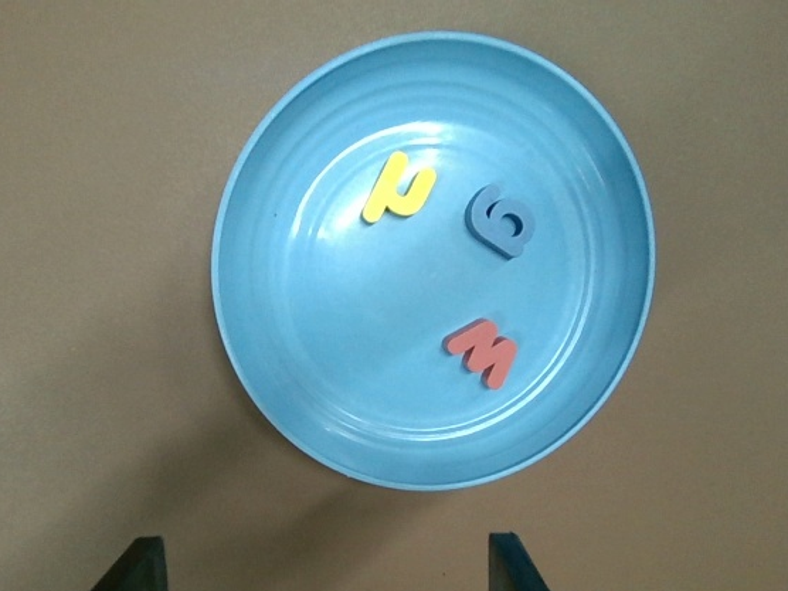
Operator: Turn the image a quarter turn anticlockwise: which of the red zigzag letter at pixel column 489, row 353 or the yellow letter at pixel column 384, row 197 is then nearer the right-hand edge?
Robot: the red zigzag letter
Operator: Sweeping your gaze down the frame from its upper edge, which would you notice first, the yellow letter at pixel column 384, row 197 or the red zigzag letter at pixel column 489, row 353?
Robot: the yellow letter
